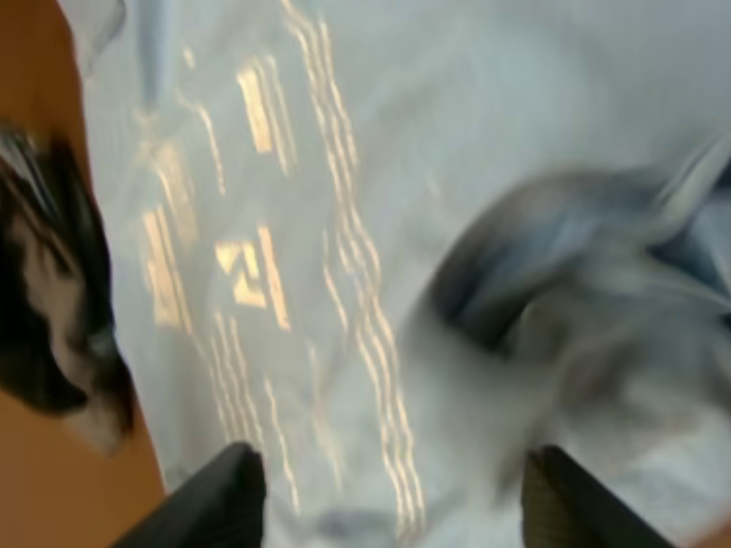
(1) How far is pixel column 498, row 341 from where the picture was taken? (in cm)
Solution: 20.3 cm
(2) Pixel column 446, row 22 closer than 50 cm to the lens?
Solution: yes
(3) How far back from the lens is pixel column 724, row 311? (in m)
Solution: 0.146 m
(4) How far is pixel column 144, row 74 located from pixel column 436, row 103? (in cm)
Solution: 28.3 cm
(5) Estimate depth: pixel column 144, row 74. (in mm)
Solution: 424 mm
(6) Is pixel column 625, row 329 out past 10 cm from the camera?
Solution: yes
